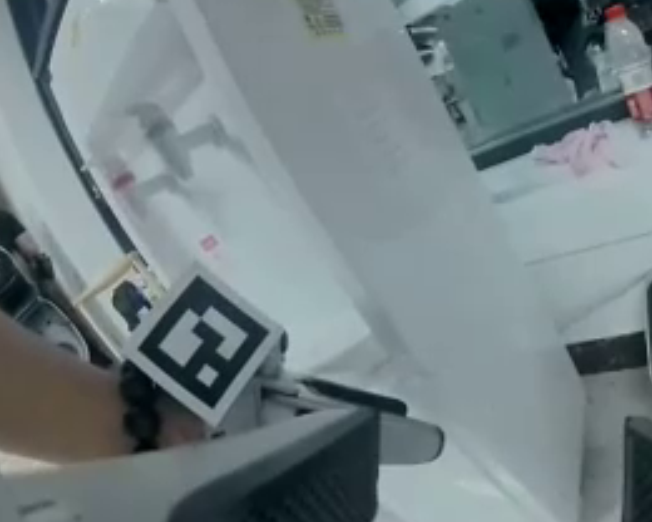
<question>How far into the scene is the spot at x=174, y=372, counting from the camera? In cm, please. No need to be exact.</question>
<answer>21 centimeters</answer>
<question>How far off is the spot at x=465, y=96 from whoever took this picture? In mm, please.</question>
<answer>864 millimeters</answer>
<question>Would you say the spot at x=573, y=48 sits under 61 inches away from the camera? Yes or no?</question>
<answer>Yes</answer>
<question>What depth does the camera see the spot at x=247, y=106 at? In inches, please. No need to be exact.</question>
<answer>10 inches</answer>
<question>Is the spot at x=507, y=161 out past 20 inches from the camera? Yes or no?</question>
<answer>Yes</answer>
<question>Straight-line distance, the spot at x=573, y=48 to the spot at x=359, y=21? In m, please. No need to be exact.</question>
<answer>0.61 meters</answer>
